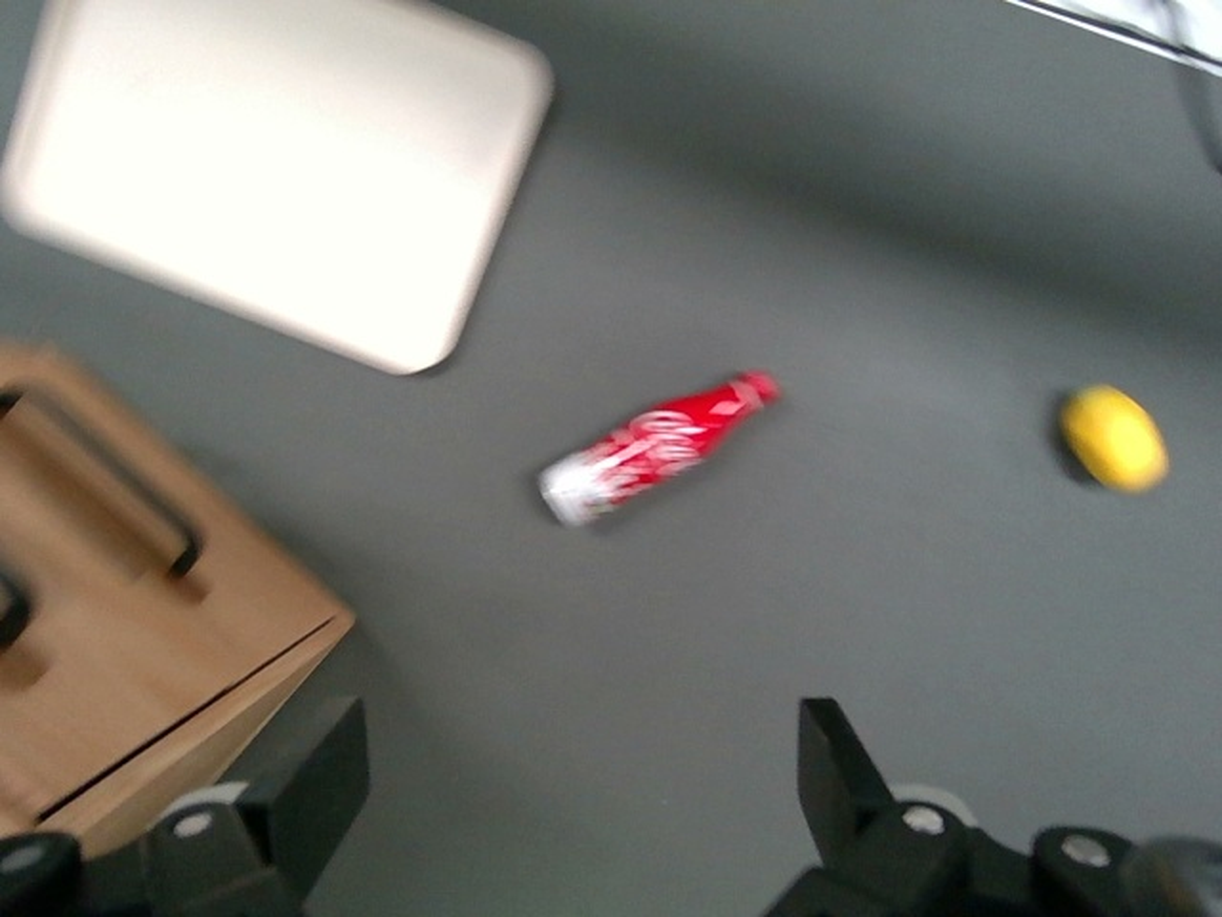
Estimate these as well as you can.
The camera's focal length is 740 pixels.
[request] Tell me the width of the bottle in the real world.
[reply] approx. 2.2 inches
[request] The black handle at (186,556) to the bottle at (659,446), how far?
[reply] approx. 13.4 inches
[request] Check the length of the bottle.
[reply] approx. 8.1 inches
